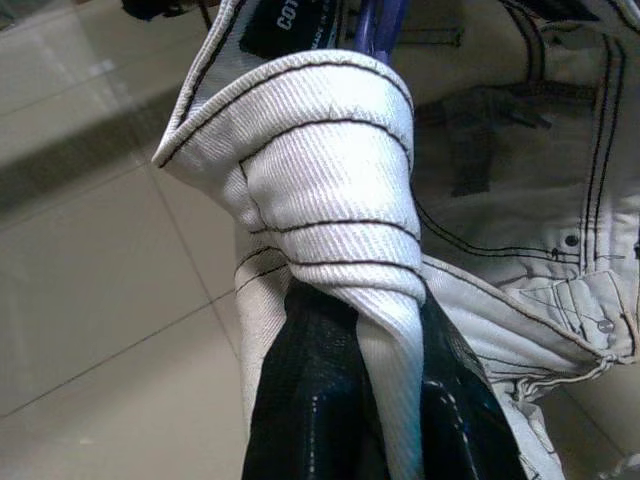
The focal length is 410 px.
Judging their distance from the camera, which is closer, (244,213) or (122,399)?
(244,213)

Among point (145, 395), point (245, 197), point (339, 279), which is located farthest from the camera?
point (145, 395)

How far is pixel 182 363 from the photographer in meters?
0.90

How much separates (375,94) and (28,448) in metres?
1.10

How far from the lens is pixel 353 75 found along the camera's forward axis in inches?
2.51

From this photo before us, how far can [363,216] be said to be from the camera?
2.41 inches

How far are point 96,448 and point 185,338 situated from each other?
0.898 feet

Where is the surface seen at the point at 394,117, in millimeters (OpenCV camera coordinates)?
(12, -20, 66)

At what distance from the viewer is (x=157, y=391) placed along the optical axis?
87.9 centimetres

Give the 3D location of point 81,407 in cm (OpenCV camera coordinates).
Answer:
(-52.5, 36.3, 87.6)

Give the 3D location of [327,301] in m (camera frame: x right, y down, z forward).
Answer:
(0.001, 0.010, 0.064)

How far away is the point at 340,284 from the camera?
0.06 metres

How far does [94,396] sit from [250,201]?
1000mm

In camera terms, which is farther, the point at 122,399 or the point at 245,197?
the point at 122,399

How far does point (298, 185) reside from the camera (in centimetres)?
6.4

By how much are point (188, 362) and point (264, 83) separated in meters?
0.93

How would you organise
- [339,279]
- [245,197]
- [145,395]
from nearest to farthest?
1. [339,279]
2. [245,197]
3. [145,395]

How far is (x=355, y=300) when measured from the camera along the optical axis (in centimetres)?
6.0

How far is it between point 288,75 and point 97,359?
1037mm

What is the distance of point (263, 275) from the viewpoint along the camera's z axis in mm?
108

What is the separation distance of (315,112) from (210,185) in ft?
0.12

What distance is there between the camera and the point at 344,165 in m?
0.06
